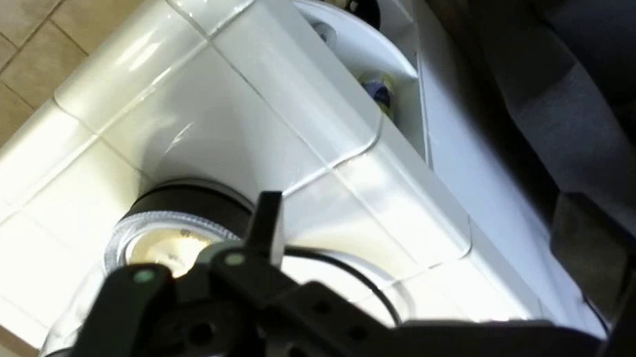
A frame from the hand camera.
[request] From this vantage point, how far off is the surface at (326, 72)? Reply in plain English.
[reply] Looks like 413 mm.
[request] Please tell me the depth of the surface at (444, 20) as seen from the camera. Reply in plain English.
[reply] Roughly 1305 mm from the viewpoint.
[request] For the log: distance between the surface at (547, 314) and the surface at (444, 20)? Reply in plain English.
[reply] I'd say 934 mm.
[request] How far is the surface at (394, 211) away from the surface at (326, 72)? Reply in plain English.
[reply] Approximately 152 mm.
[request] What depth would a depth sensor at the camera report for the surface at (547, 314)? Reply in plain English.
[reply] I'd say 569 mm.
